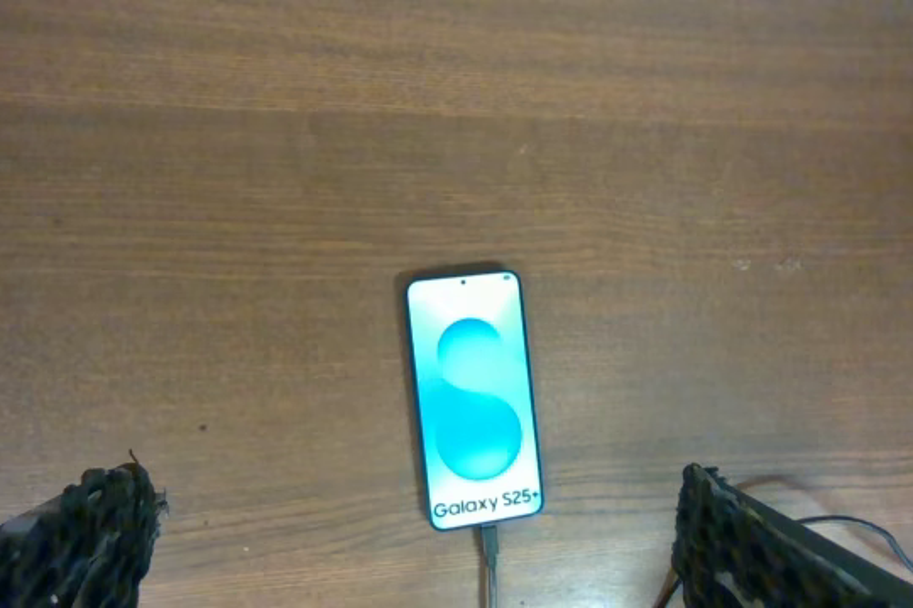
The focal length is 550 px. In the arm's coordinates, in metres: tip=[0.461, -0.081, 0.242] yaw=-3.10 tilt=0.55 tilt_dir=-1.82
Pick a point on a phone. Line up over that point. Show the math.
Phone: at (465, 309)
Where the gripper would land: (353, 385)
Error right in the image ≈ 0.069 m
Error up in the image ≈ 0.049 m
Image right, in the arm's axes = (cos(yaw), sin(yaw)) = (cos(-3.10), sin(-3.10)) = (-0.999, -0.042)
Image up, in the arm's axes = (-sin(yaw), cos(yaw)) = (0.042, -0.999)
Move = error right × image right + error up × image up = 0.069 × (-0.999, -0.042) + 0.049 × (0.042, -0.999) = (-0.067, -0.052) m
New position = tip + move = (0.461, -0.081) + (-0.067, -0.052) = (0.394, -0.133) m
Distance to move = √((-0.067)² + (-0.052)²) = 0.085 m
Lined up to begin with (within 0.02 m)? 0.085 ≥ 0.02, so no
